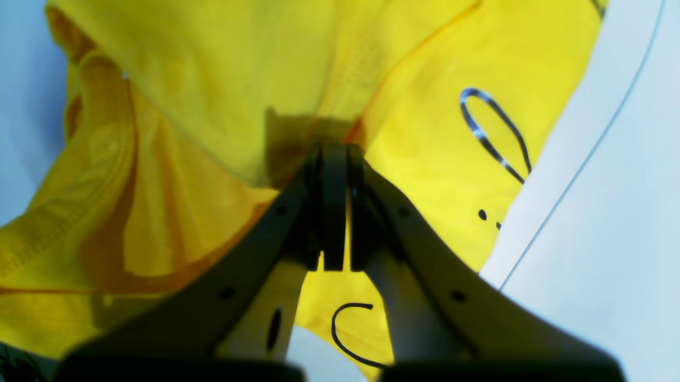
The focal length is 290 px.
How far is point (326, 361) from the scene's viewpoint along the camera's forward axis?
0.214m

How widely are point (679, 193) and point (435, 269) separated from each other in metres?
0.192

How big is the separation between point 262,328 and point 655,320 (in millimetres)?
255

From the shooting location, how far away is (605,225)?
0.167 meters

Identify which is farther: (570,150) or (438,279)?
(570,150)

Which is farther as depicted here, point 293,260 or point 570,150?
point 570,150

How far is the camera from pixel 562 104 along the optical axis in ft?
0.470

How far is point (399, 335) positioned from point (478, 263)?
12.1 cm

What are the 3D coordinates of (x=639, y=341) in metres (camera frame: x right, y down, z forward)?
(0.197, 0.099, 0.187)

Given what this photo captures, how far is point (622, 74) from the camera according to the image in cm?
14.4

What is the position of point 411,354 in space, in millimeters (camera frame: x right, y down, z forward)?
(17, 40, 70)

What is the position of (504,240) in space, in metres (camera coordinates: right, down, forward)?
(0.099, 0.030, 0.174)

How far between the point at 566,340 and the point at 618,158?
6.31 inches

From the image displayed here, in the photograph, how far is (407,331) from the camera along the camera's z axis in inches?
2.80

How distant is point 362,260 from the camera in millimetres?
101

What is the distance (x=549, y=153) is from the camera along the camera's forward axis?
6.22 inches

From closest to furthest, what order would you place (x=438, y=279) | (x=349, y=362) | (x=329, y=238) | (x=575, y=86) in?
(x=438, y=279), (x=329, y=238), (x=575, y=86), (x=349, y=362)

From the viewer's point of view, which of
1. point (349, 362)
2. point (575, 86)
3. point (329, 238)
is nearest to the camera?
point (329, 238)

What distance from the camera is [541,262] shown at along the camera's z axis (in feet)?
0.580

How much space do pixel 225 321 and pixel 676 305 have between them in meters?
0.268

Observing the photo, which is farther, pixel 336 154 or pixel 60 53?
pixel 60 53

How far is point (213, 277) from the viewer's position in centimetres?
6.2

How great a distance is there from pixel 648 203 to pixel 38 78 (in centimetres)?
36.4
